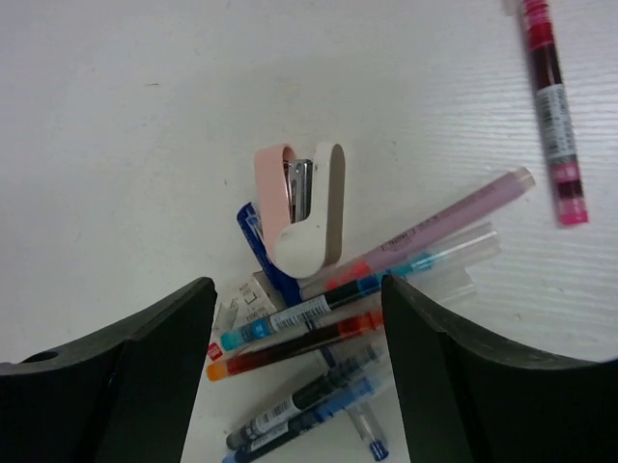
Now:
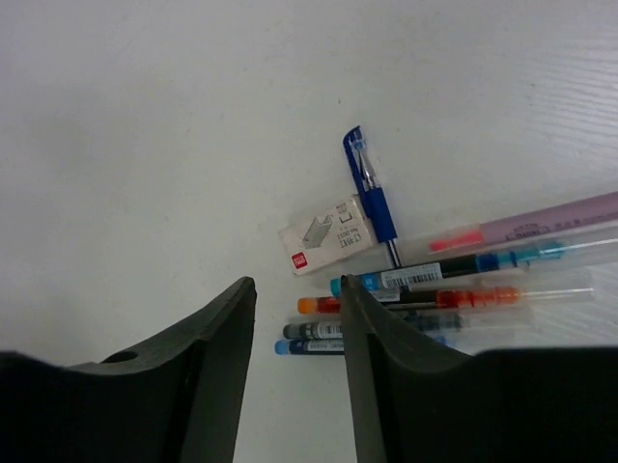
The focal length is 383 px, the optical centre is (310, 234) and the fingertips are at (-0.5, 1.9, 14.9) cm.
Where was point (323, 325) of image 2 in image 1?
[259, 417]
